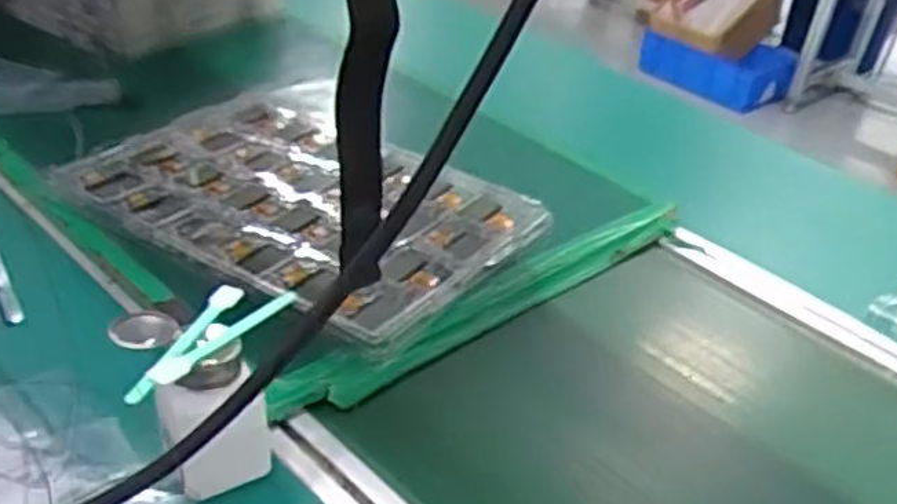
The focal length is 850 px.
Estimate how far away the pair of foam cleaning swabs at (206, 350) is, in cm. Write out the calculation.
Opposite edges: (130, 405), (287, 292)
Physical span ≈ 11.0 cm
Span in pixels = sqrt((287 - 130)^2 + (405 - 292)^2) = 193 px
Depth = focal length * physical span / span in pixels = 850 * 11.0 / 193 = 48.4 cm
